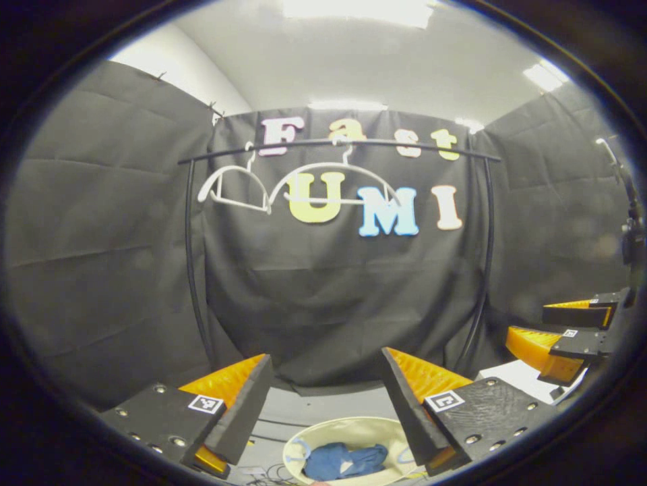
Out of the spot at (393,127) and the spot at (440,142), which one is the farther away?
The spot at (393,127).
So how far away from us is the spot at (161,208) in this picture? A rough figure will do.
902 mm.
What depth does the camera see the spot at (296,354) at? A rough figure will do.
1094 mm.
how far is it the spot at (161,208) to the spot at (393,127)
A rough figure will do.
1535 mm.
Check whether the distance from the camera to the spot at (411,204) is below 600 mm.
No.
